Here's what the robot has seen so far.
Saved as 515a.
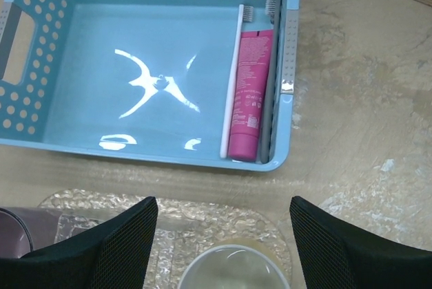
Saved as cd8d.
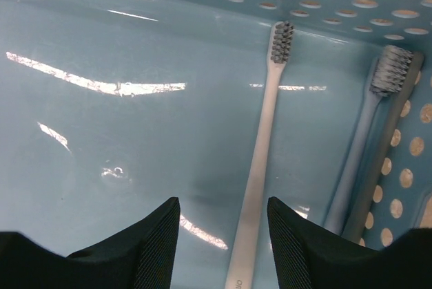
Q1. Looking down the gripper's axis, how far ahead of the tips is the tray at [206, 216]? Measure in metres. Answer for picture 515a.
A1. 0.086 metres

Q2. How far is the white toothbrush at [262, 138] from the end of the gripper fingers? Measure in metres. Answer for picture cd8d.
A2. 0.039 metres

